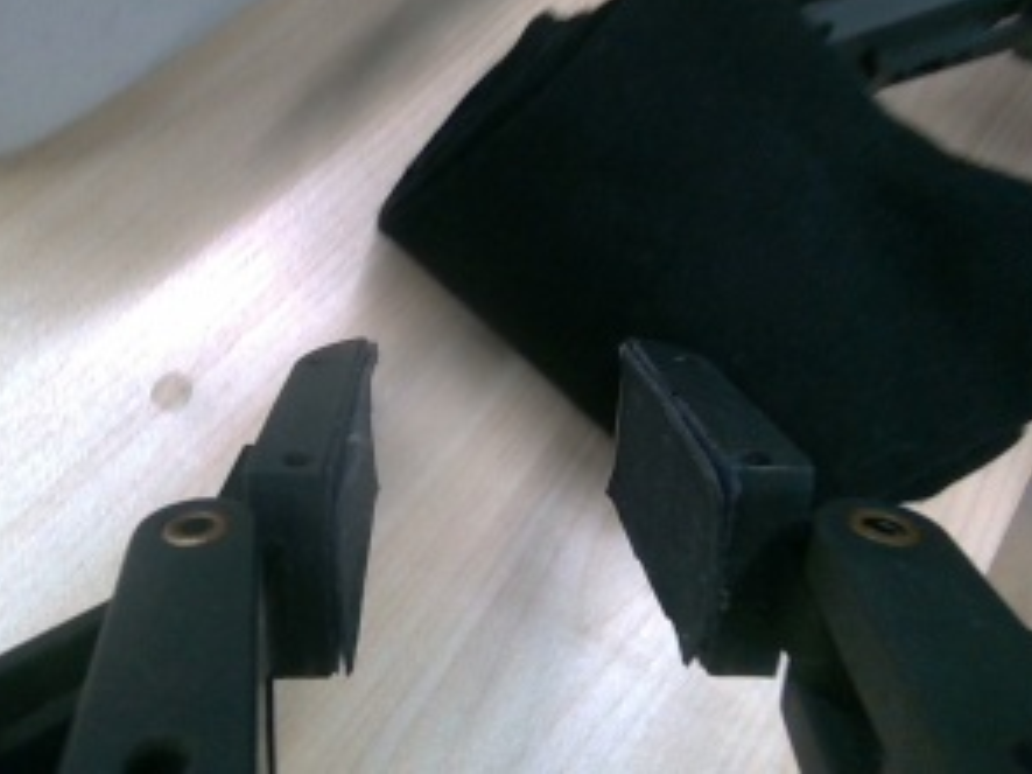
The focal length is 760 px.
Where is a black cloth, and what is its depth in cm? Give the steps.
Location: (666, 187)
Edges: (502, 64), (1015, 435)
Apparent size = √((1015 - 502)² + (435 - 64)²) = 633 px
Real size ≈ 10.1 cm
Depth = focal length × real size / apparent size = 760 × 10.1 / 633 = 12.1 cm
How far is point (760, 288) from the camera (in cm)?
12.1
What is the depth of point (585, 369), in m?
0.133
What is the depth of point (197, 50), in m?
0.139
